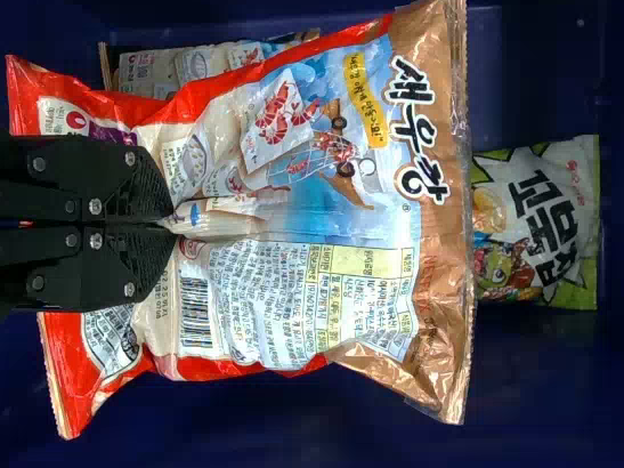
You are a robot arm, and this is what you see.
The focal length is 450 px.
what is distance of pixel (556, 110) to the camera
Use millimetres. roughly 269 mm
what depth is pixel (545, 2) at
Use millimetres. roughly 266 mm
I want to know how far pixel (586, 98) is from the camera. Use millimetres. roughly 267 mm
